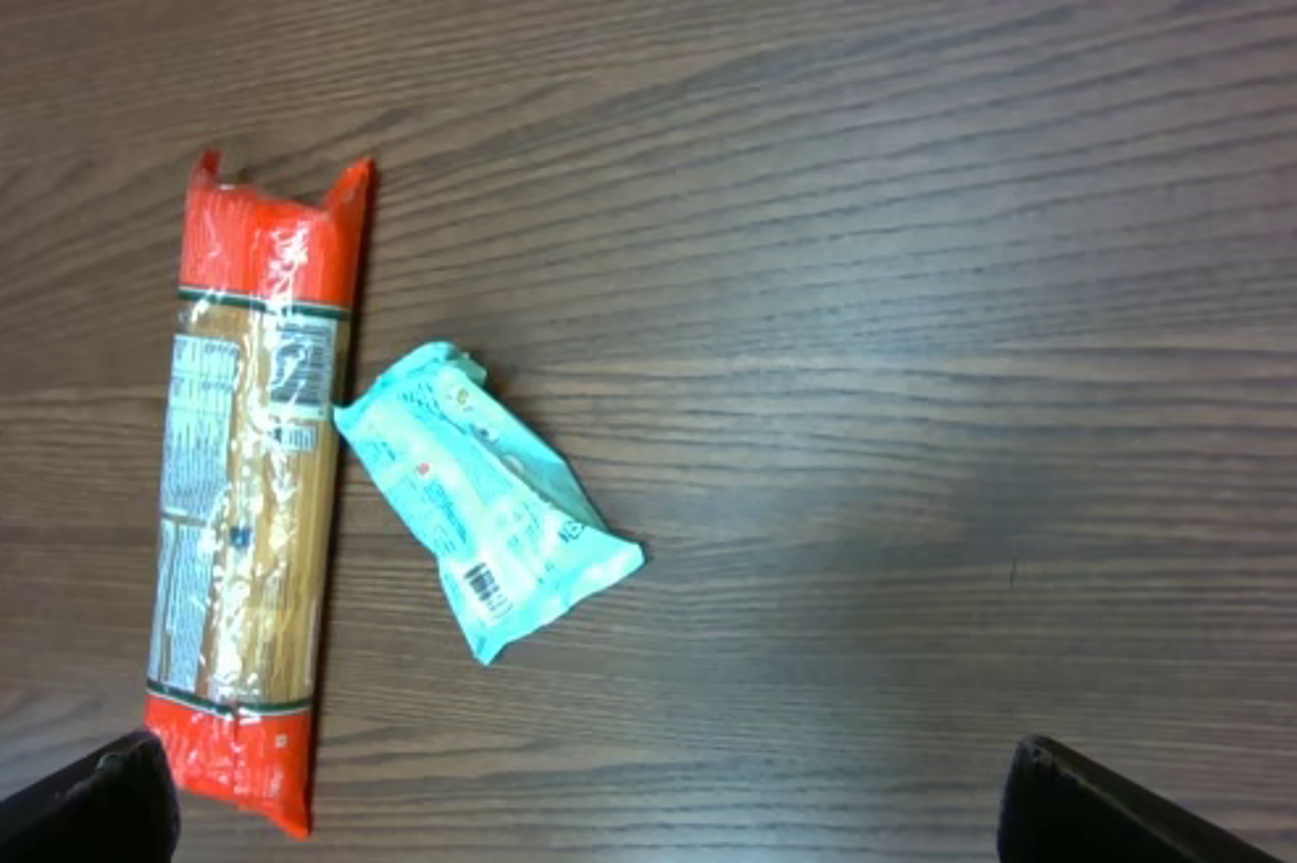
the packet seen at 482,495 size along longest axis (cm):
12.5
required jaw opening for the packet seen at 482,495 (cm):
6.9
